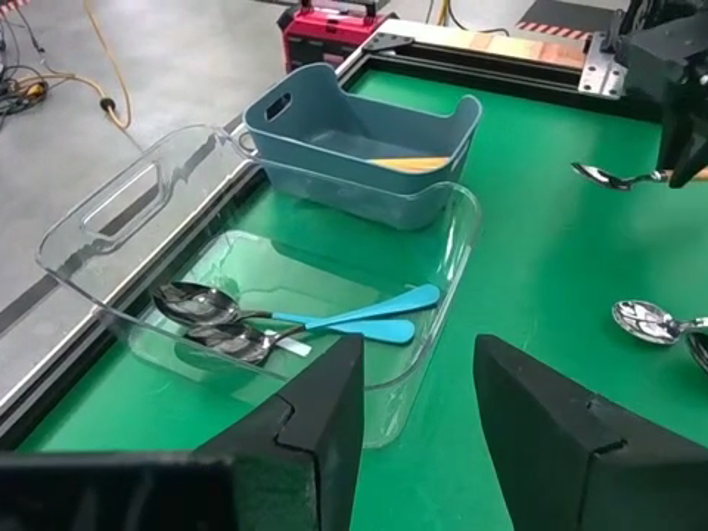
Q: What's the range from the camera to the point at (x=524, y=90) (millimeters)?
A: 598 mm
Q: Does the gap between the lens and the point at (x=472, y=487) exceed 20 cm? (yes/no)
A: Yes
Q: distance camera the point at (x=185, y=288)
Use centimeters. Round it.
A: 38 cm
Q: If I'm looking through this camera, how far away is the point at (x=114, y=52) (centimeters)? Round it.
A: 278 cm
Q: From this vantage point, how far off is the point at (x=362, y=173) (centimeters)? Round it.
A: 40 cm
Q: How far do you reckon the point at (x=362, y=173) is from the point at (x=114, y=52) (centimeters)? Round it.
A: 298 cm
